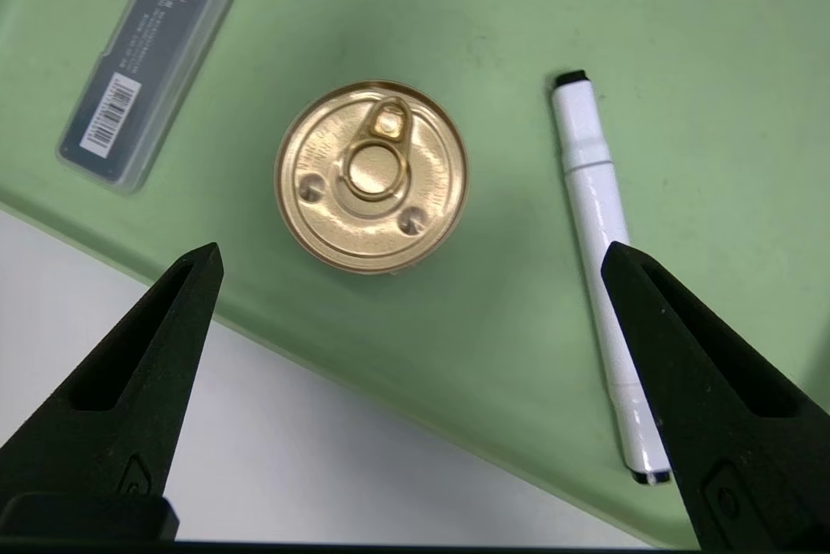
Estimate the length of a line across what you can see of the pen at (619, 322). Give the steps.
True span ≈ 15.2 cm
Edge pixels: (568, 73), (653, 485)
Span in pixels = √((653 − 568)² + (485 − 73)²) = 421 px
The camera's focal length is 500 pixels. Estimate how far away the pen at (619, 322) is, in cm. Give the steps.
Distance from the camera = focal length × true span / span in pixels = 500 × 15.2 / 421 = 18.1 cm
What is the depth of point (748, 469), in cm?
6.6
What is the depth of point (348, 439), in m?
0.204
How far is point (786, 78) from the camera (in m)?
0.186
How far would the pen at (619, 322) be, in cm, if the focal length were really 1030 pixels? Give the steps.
Distance from the camera = focal length × true span / span in pixels = 1030 × 15.2 / 421 = 37.2 cm
